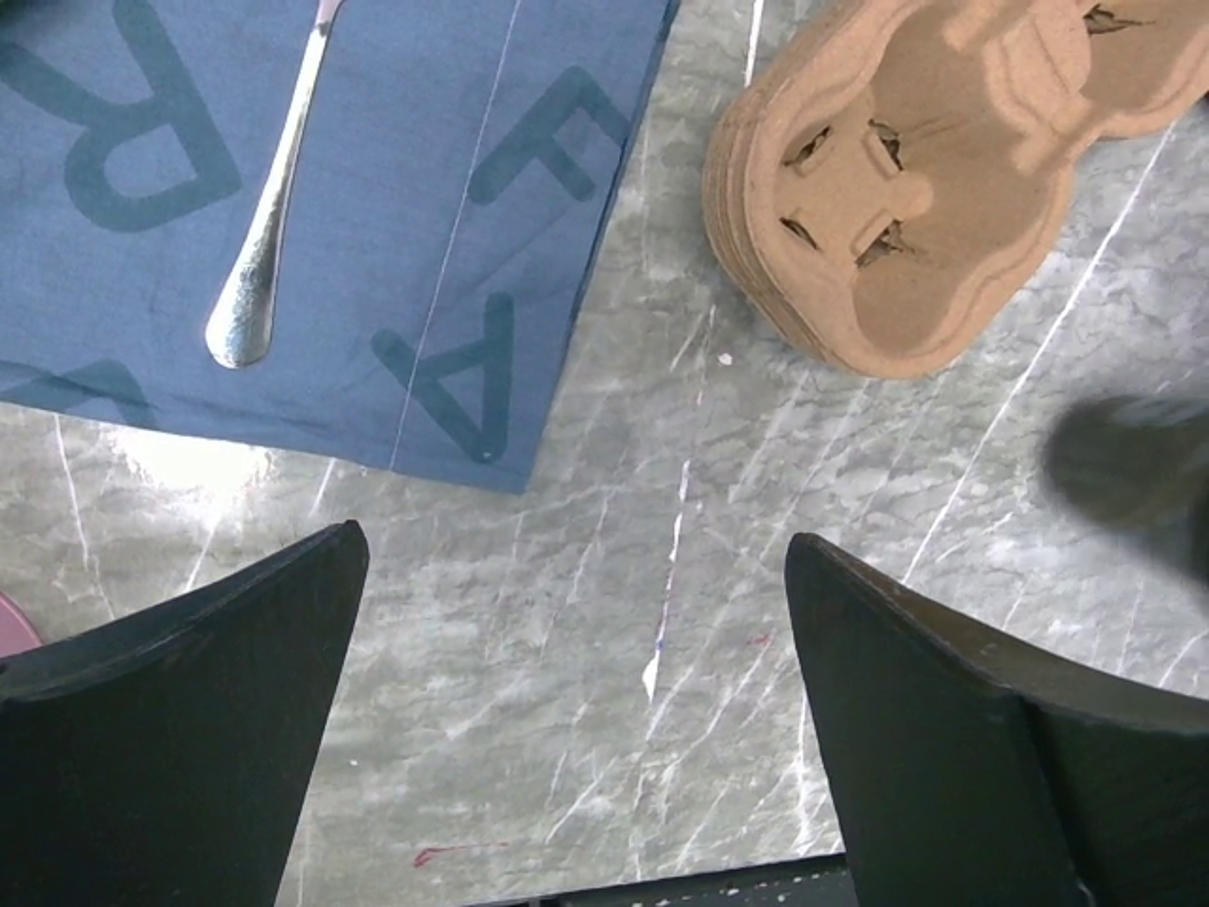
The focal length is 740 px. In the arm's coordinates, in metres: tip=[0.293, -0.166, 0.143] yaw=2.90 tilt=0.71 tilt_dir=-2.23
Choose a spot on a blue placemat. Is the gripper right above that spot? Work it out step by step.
Blue placemat: pixel (473, 131)
Going straight down, the gripper lands at: (473, 425)
Gap right in the picture: about 0.003 m
Gap up in the picture: about 0.098 m
Picture right, in the arm's axes = (cos(yaw), sin(yaw)) = (cos(2.90), sin(2.90)) = (-0.971, 0.239)
Picture up, in the arm's axes = (-sin(yaw), cos(yaw)) = (-0.239, -0.971)
Move = gap right * picture right + gap up * picture up = 0.003 * (-0.971, 0.239) + 0.098 * (-0.239, -0.971) = (-0.026, -0.094) m
Target = tip + move = (0.293, -0.166) + (-0.026, -0.094) = (0.267, -0.260) m
Distance to move = sqrt((-0.026)^2 + (-0.094)^2) = 0.098 m
Lined up (within 0.02 m)? 0.098 >= 0.02, so no
